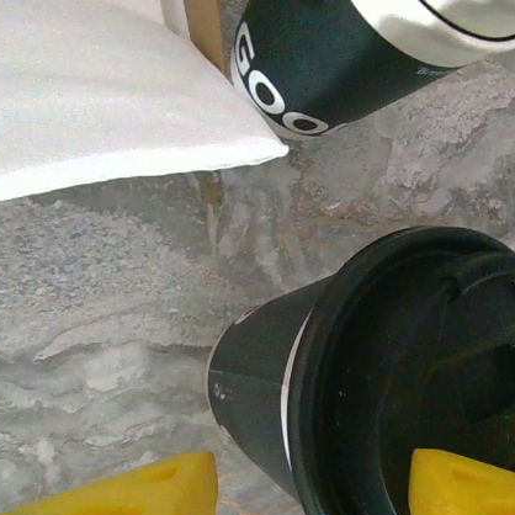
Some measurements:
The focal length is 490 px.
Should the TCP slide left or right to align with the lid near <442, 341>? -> right
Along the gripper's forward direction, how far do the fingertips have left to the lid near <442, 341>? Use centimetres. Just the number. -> 1.7
